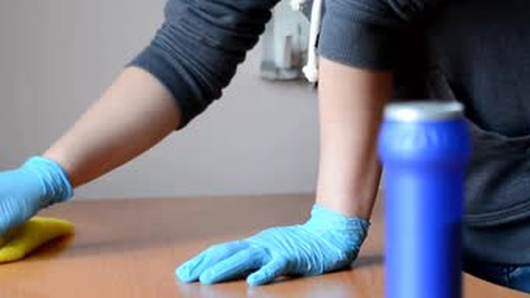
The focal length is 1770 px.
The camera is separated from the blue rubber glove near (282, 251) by 1.71m.
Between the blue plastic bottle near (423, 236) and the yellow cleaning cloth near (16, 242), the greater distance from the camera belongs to the yellow cleaning cloth.
